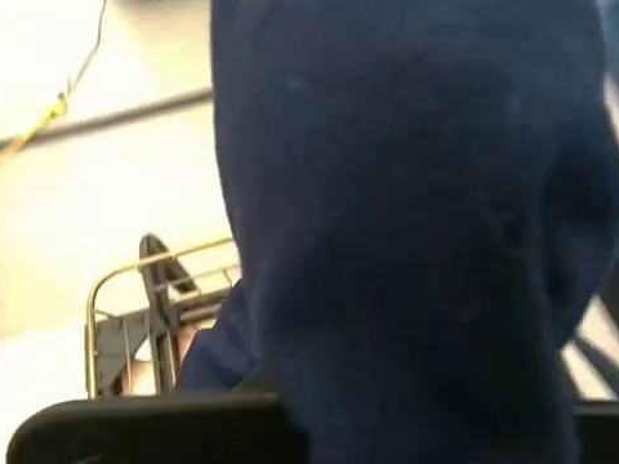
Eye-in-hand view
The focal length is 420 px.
How far does the spot at pixel (45,195) sit from the spot at pixel (186,290)?
(a) 21.7 cm (b) 13.2 cm (c) 8.0 cm (d) 35.8 cm
(a) 21.7 cm
How much distance separates the camera from the spot at pixel (177,116)?
(a) 30.7 cm (b) 49.4 cm
(b) 49.4 cm
Who is nearer to the camera, the spot at pixel (45,195) or the spot at pixel (164,26)?
(a) the spot at pixel (164,26) (b) the spot at pixel (45,195)
(b) the spot at pixel (45,195)
I'd like the distance from the camera to the spot at pixel (25,237).
(a) 44.1 cm (b) 20.6 cm
(a) 44.1 cm
Which is at a greater distance from the camera, the spot at pixel (186,290) or the spot at pixel (59,34)?
(a) the spot at pixel (59,34) (b) the spot at pixel (186,290)
(a) the spot at pixel (59,34)
